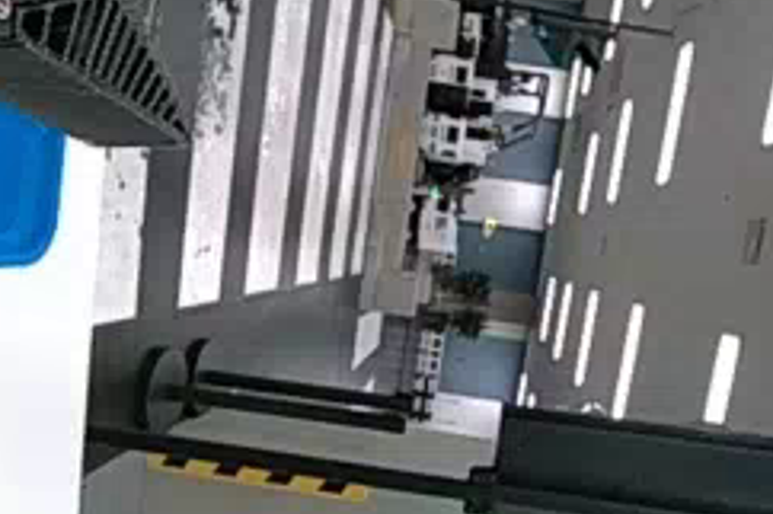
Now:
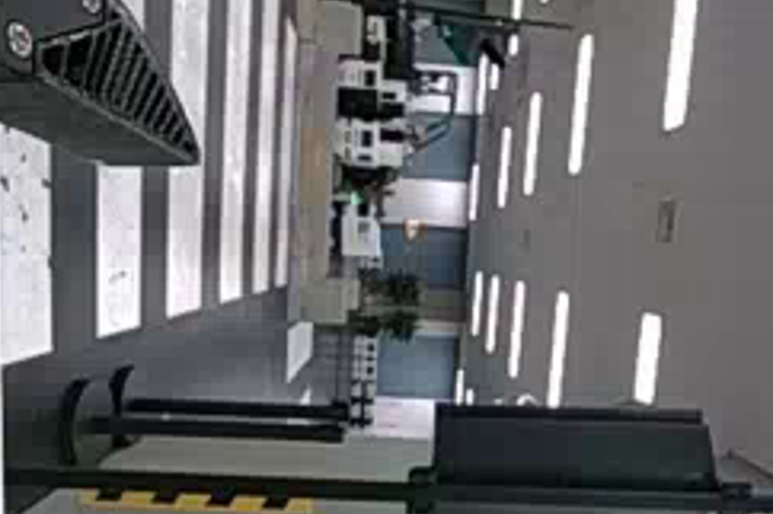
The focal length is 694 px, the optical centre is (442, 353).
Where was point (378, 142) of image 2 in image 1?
[463, 138]
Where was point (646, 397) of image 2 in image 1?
[717, 419]
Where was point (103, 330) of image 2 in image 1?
[184, 302]
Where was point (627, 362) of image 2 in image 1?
[700, 381]
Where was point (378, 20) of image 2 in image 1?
[474, 17]
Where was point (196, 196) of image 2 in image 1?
[283, 180]
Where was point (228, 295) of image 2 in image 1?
[304, 278]
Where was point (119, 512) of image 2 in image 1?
[183, 479]
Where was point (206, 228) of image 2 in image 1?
[289, 211]
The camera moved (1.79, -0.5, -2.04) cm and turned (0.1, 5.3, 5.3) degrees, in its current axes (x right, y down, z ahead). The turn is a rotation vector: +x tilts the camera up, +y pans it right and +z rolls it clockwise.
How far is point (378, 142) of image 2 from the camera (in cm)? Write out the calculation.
In image 1: (463, 138)
Lens distortion: small
Corrected for the turn = (463, 138) rotated by (-0.1, -5.3, -5.3) degrees = (379, 141)
Disparity in x = 379 - 378 = 1 px, too small to triangulate
Depth ≈ 833.0 cm
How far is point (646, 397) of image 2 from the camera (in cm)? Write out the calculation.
In image 1: (717, 419)
Lens distortion: small
Corrected for the turn = (717, 419) rotated by (-0.1, -5.3, -5.3) degrees = (650, 396)
Disparity in x = 650 - 646 = 4 px, too small to triangulate
Depth ≈ 439.4 cm
